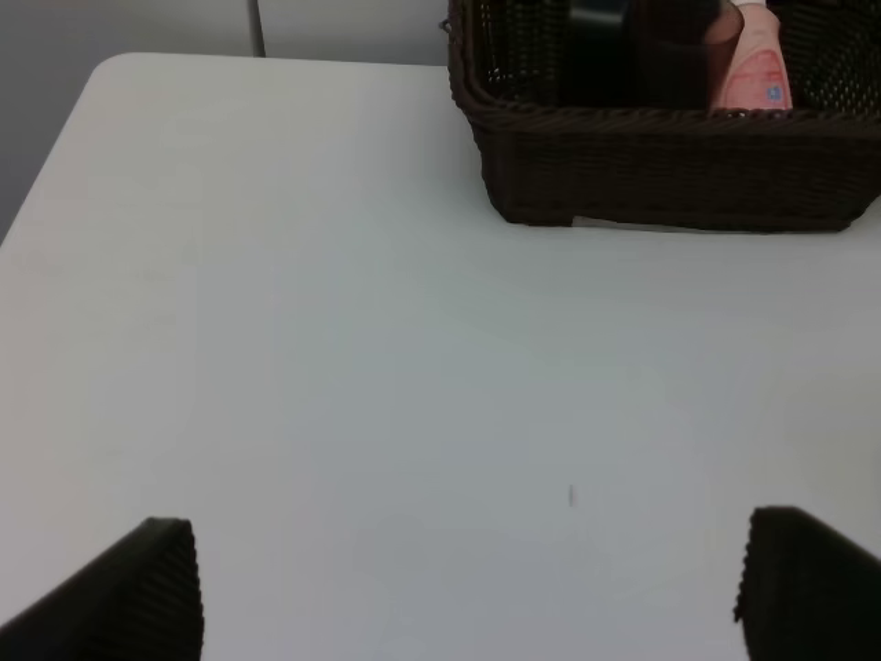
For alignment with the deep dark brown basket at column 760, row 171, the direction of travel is right.
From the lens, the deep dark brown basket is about 19.1 inches away.
